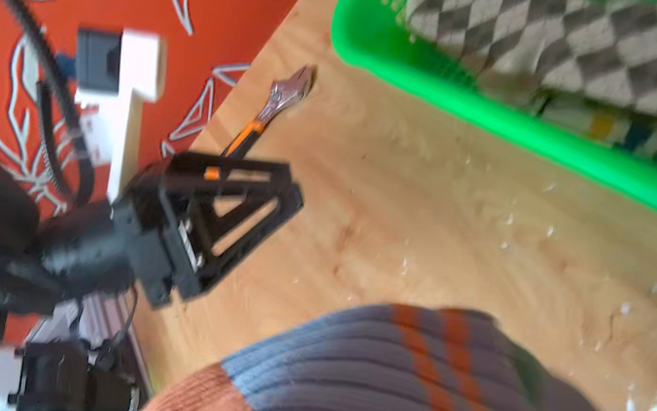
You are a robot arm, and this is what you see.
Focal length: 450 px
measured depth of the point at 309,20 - 25 inches
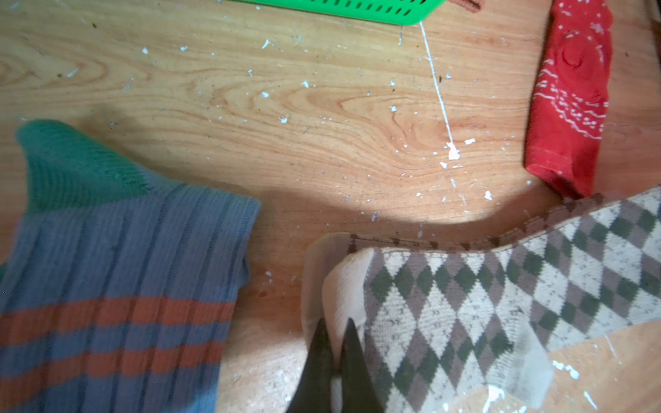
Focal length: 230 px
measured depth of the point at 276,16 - 6 inches
